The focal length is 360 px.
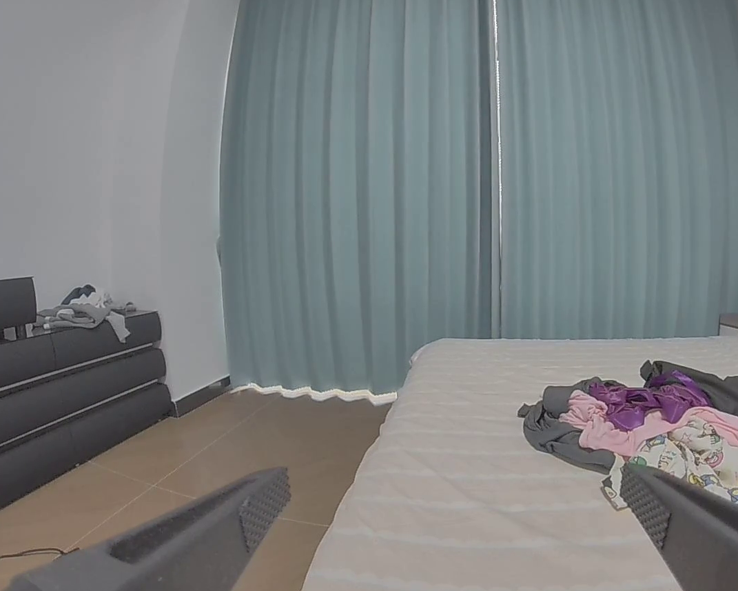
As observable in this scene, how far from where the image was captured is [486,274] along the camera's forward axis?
1.72 m

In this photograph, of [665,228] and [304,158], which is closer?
[665,228]

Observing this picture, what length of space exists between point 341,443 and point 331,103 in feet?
5.73

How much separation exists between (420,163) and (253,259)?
109.1 cm

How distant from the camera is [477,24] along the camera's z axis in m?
1.60

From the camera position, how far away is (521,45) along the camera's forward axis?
5.084 ft

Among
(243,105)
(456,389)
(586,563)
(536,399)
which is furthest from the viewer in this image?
(243,105)

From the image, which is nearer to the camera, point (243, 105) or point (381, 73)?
point (381, 73)

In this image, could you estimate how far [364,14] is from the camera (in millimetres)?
1776

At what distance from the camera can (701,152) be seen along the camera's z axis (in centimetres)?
131.8

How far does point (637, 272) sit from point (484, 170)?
3.178 feet

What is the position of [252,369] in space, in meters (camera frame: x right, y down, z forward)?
(-0.724, 0.445, 2.188)

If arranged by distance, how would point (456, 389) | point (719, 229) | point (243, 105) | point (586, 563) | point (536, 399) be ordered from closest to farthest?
point (586, 563)
point (536, 399)
point (456, 389)
point (719, 229)
point (243, 105)

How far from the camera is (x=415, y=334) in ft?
6.17

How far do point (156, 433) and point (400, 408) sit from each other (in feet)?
4.69

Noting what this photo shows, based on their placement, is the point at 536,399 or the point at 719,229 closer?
the point at 536,399

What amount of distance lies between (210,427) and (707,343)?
232.3 centimetres

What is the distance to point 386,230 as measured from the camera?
1.87 m

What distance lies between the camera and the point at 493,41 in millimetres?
1576

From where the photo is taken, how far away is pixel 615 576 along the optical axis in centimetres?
25.9

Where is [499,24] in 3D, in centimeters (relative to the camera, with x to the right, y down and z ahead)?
(63.7, -149.2, 156.5)

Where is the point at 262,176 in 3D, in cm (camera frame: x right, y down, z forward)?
(-62.8, -67.4, 203.0)

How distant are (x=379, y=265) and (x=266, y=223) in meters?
0.71
